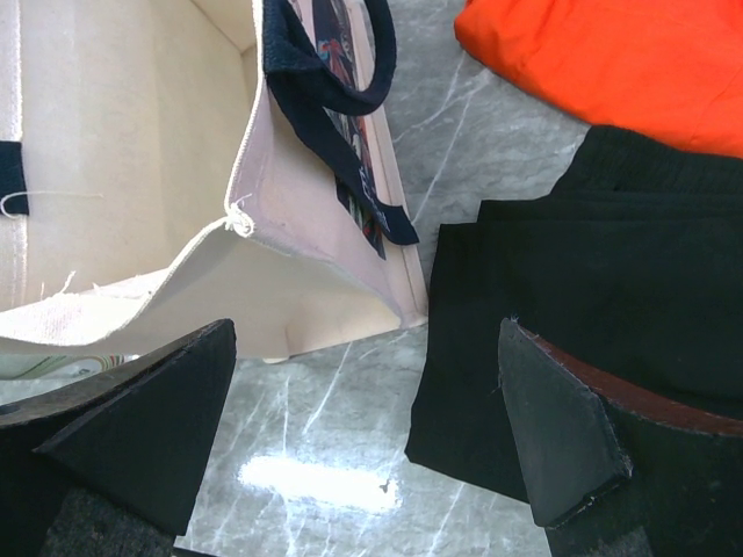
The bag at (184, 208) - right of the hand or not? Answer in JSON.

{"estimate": false}

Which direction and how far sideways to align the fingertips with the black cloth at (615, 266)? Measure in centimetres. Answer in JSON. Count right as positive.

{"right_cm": 17}

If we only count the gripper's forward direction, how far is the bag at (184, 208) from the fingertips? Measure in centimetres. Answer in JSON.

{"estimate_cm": 14}

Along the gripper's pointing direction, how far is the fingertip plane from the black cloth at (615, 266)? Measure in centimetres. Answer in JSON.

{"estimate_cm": 13}

